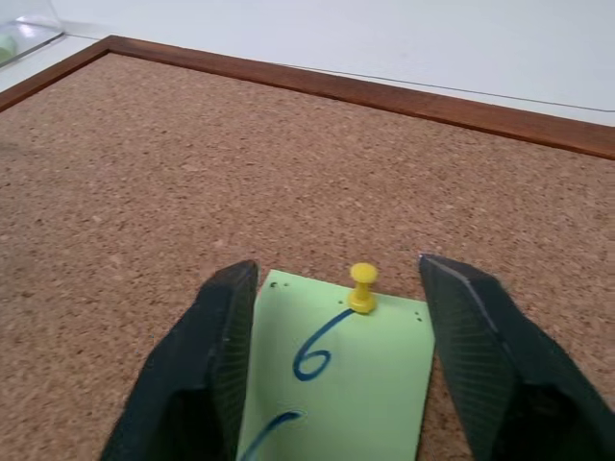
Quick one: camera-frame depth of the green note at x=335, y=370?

3.8 inches

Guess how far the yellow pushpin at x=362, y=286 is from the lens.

3.9 inches

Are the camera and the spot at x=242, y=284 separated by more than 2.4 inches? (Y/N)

Y

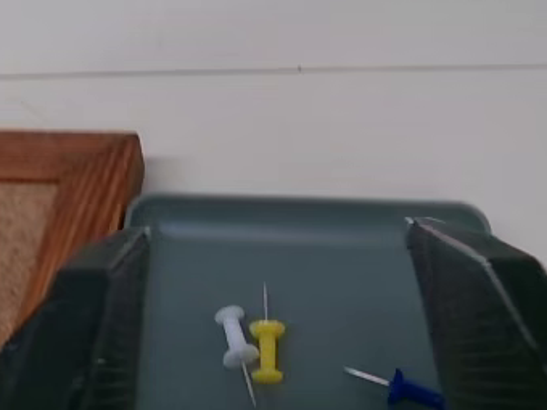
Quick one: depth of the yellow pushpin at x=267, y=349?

5.8 inches

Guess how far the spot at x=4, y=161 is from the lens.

6.6 inches

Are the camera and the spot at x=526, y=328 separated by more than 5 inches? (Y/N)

N

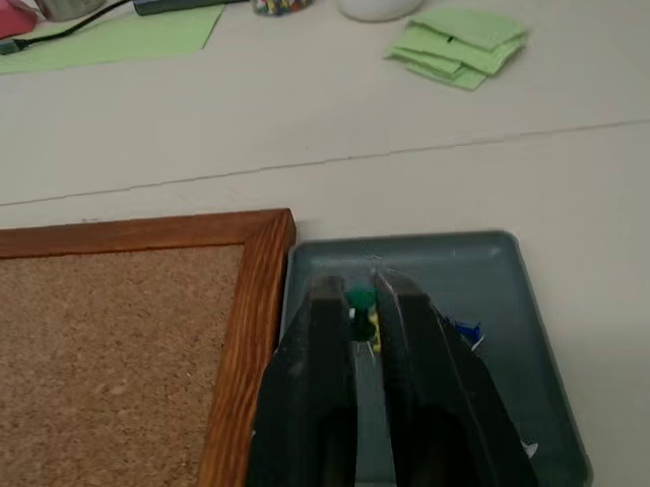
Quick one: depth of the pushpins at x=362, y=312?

3.4 inches

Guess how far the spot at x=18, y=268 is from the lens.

7.4 inches

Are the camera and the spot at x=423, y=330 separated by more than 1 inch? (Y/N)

Y

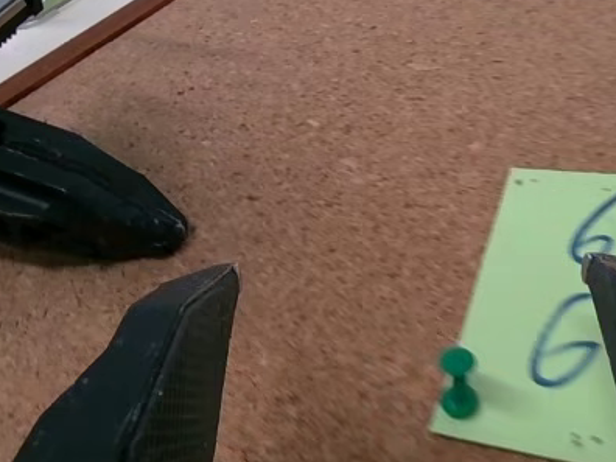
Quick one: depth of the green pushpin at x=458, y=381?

4.5 inches

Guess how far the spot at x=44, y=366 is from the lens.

6.0 inches

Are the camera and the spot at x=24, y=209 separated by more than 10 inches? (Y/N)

N

